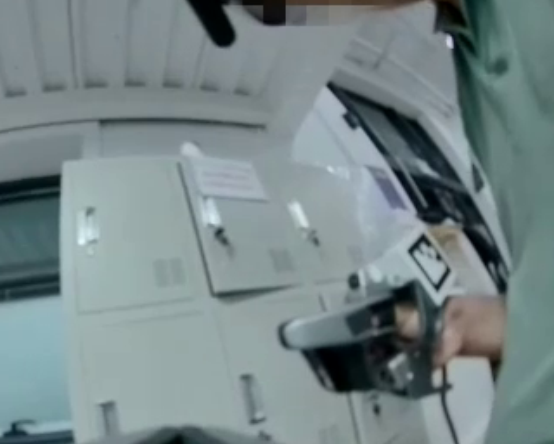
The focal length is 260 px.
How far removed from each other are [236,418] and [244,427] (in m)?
0.026

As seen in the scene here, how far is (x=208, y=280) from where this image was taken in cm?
54.1

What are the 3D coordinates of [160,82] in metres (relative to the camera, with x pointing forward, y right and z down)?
(1.530, -0.656, -0.920)

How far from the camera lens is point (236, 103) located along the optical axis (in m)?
1.763

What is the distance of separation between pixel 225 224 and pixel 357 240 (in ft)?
1.488

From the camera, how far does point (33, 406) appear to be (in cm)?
58.1

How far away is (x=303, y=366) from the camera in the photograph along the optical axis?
0.546 meters

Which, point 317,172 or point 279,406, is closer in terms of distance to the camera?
point 279,406

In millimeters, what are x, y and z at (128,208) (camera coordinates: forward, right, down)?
(545, -331, -45)

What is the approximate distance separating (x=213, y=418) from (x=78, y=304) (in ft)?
1.154

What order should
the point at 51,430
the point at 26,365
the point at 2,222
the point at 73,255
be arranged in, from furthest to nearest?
the point at 2,222 > the point at 26,365 > the point at 51,430 > the point at 73,255

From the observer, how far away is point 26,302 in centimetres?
80.7

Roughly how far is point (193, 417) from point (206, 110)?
5.463 feet

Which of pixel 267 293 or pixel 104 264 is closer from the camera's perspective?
pixel 104 264

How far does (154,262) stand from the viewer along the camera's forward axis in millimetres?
504

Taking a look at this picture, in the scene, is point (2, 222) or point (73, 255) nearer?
point (73, 255)

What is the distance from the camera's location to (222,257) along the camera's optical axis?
0.567m

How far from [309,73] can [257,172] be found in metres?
1.212

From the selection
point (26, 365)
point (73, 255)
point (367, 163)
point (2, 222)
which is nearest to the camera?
point (73, 255)

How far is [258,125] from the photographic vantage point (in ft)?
6.064

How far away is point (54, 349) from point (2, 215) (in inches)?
35.99

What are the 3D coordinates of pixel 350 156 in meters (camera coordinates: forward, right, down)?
(2.198, 0.577, -0.508)

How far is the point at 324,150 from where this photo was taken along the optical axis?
2057 millimetres
